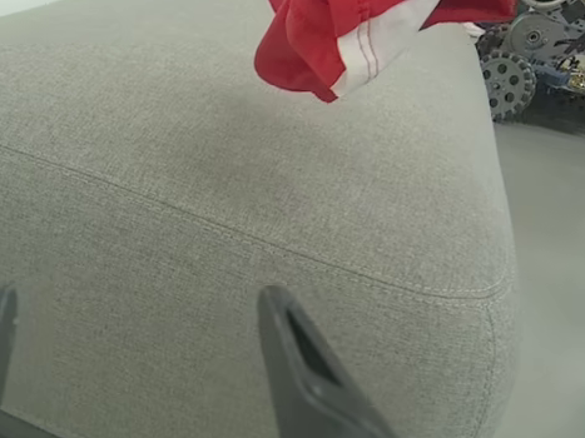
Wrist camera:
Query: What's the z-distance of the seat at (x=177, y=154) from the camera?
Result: 40.4 centimeters
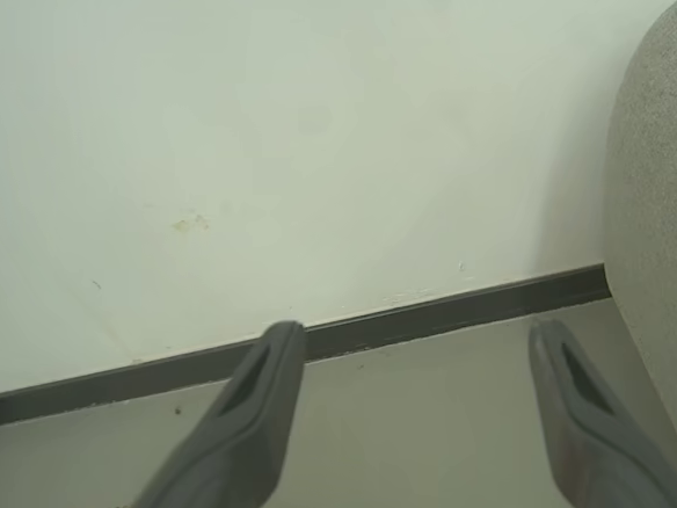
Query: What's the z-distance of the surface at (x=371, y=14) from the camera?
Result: 43.2 centimeters
